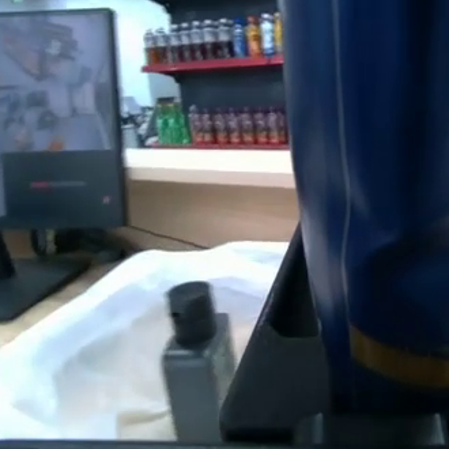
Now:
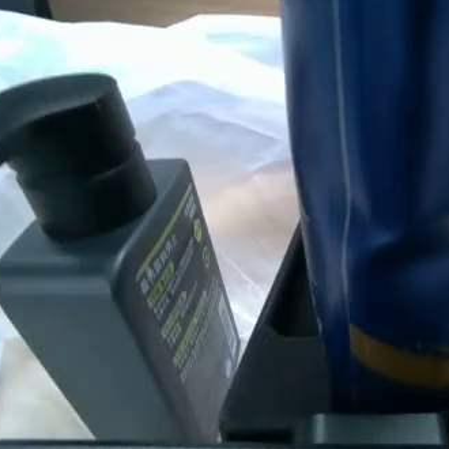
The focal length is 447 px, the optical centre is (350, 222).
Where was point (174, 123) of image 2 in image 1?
[217, 294]
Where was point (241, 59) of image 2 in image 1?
[251, 262]
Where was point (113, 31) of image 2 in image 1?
[194, 254]
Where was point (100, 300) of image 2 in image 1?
[199, 366]
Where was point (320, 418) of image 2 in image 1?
on the gripper
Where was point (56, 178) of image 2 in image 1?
[189, 321]
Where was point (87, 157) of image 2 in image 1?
[200, 313]
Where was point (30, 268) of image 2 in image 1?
[174, 354]
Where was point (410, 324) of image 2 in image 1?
on the gripper
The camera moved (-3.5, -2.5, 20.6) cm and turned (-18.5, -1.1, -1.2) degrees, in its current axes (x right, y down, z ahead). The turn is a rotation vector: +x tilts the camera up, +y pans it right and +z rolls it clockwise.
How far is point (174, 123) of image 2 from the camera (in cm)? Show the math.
Same point in image 1: (217, 294)
Lens distortion: small
Corrected for the turn = (217, 294) rotated by (18.5, 1.1, 1.2) degrees = (226, 146)
Parallax in x = 226 − 174 = 52 px
Pixels from centre = 226 − 350 = -124 px
Depth = (focal length × move right − pixels from centre × move ahead) / parallax = (447 × (-3.5) − (-124) × 20.6) / 52 = (-1564.5 − (-2554.4)) / 52 = 989.9 / 52 = 19.0 cm
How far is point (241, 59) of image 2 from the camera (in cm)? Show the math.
Same point in image 1: (251, 262)
Lens distortion: small
Corrected for the turn = (251, 262) rotated by (18.5, 1.1, 1.2) degrees = (258, 114)
Parallax in y = 114 − 59 = 55 px
Pixels from centre = 114 − 222 = -108 px
Depth = (focal length × move down − pixels from centre × move ahead) / parallax = (447 × (-2.5) − (-108) × 20.6) / 55 = (-1117.5 − (-2224.8)) / 55 = 1107.3 / 55 = 20.1 cm
